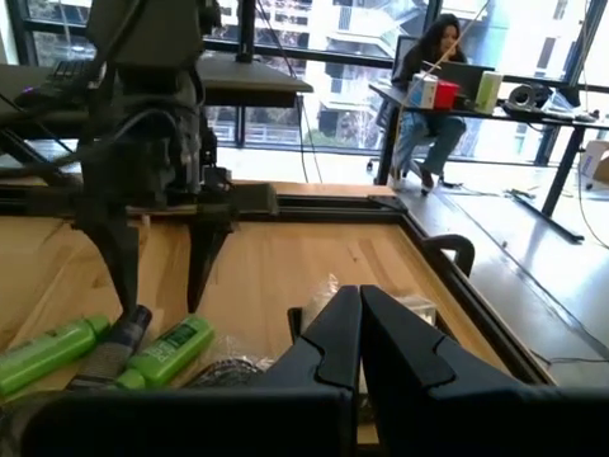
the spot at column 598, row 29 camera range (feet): 11.2
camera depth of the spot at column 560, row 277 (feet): 7.4
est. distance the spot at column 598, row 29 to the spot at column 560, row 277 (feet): 8.4
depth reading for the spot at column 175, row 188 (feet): 1.0
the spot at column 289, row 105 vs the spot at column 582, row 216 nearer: spot at column 289, row 105
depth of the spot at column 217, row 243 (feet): 1.1
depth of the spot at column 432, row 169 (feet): 10.2
